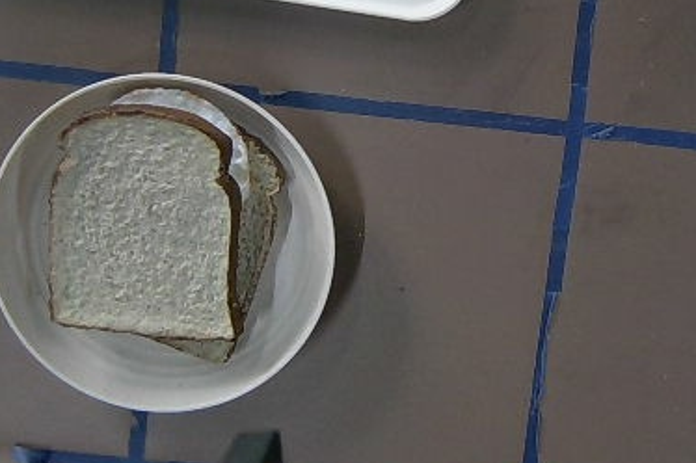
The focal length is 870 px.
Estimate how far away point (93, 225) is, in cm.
47.5
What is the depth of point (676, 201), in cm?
52.4
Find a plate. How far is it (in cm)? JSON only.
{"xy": [127, 370], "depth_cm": 51.4}
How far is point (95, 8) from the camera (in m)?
0.506
